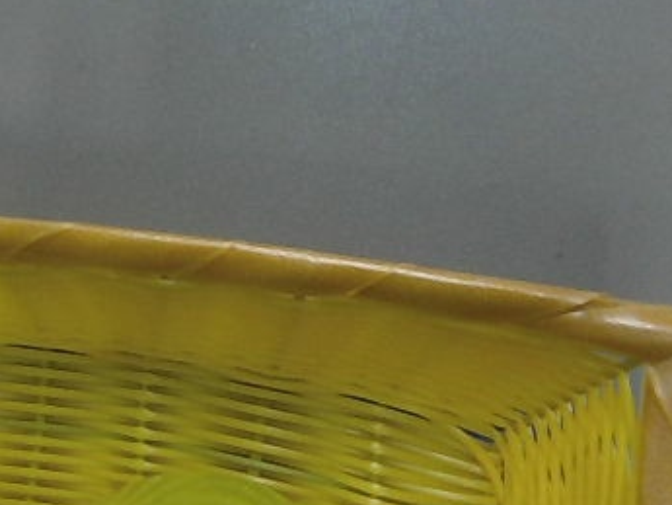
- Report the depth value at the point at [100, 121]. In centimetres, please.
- 30.7 cm
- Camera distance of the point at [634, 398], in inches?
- 9.6 in
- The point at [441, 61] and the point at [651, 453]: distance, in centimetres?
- 14.8 cm
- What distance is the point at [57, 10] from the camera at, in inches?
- 12.2 in
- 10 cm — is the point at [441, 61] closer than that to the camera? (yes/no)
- no
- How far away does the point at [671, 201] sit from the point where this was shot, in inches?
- 12.4 in
